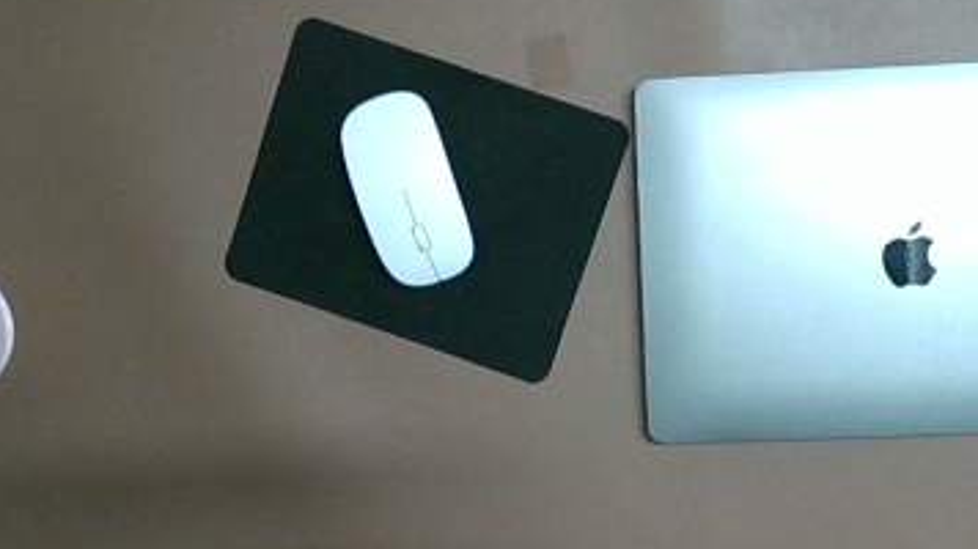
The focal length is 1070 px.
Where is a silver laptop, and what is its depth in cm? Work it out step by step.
Position in the image: (905, 251)
Edges: (905, 66), (918, 434)
Span in the image = √((918 − 905)² + (434 − 66)²) = 368 px
True span ≈ 21.0 cm
Depth = focal length × true span / span in the image = 1070 × 21.0 / 368 = 61.1 cm
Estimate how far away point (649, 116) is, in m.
0.61
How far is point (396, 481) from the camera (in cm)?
65.2
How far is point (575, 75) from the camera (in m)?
0.61
